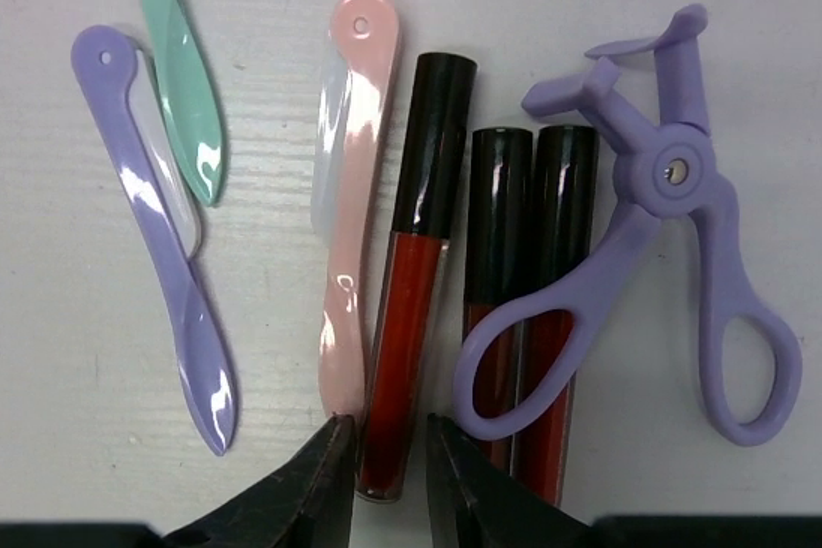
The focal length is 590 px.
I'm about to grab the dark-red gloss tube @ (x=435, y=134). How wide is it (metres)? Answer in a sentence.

The span of the dark-red gloss tube @ (x=435, y=134) from edge to edge is 0.012 meters.

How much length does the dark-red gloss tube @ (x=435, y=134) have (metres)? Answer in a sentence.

Lengthwise, the dark-red gloss tube @ (x=435, y=134) comes in at around 0.103 meters.

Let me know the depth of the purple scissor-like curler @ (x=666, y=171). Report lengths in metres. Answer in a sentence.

The range from the camera to the purple scissor-like curler @ (x=666, y=171) is 0.121 meters.

